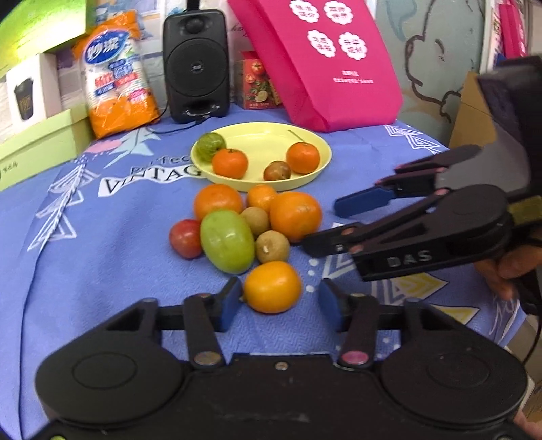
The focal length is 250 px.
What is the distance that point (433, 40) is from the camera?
0.64 m

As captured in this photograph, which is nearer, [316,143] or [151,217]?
[151,217]

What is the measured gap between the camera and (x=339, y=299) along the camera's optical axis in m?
0.10

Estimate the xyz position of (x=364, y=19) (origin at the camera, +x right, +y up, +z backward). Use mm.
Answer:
(201, 487, -427)

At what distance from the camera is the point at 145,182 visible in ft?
0.89

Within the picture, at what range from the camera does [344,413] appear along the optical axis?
41mm

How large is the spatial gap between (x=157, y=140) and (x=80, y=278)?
0.29 metres

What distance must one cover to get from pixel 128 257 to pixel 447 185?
0.24m

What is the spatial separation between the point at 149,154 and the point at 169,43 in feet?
0.74

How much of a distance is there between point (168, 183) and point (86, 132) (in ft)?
0.98

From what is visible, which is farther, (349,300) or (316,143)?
(316,143)

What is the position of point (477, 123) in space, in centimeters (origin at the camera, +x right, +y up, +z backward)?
(83.8, 42.4, -75.9)

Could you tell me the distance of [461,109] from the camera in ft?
2.64

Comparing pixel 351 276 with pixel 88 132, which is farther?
pixel 88 132

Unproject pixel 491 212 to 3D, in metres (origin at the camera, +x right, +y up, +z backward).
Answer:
(0.095, 0.005, -0.084)

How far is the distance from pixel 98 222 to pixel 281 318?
0.684ft

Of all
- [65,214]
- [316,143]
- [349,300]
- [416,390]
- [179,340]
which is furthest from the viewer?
[316,143]

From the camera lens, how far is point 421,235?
10.5 centimetres

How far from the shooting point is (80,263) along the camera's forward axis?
0.17 m

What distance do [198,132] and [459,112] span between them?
1072mm

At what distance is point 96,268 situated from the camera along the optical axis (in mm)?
167

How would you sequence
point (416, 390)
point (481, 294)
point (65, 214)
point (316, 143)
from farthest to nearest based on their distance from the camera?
point (316, 143)
point (65, 214)
point (481, 294)
point (416, 390)

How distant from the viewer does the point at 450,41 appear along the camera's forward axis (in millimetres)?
663
